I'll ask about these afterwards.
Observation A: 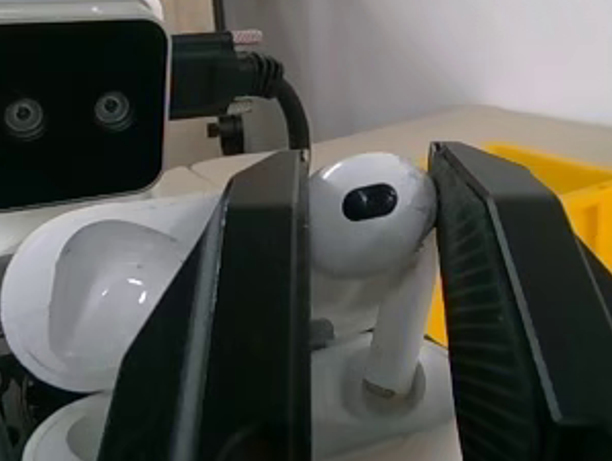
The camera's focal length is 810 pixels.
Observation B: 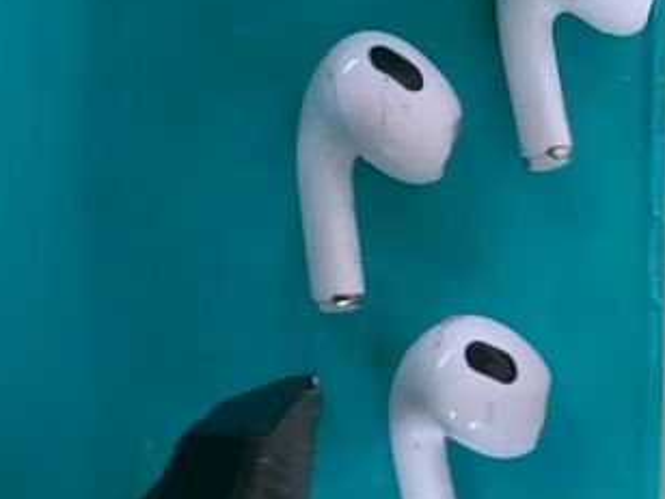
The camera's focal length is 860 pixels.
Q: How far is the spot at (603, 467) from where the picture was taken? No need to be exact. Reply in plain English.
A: Roughly 5 inches from the viewpoint.
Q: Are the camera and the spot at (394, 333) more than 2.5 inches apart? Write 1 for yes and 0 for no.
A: 1
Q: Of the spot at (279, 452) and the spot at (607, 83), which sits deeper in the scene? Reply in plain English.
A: The spot at (607, 83) is farther.
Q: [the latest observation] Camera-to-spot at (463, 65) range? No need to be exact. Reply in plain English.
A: Around 5 inches.
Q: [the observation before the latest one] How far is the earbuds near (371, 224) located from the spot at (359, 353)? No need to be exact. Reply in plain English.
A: It's about 1 inch.
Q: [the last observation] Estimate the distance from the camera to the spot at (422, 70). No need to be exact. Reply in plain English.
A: 4 inches or so.
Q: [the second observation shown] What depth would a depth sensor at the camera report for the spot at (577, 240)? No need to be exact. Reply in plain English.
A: The camera is 5 inches from the spot at (577, 240).
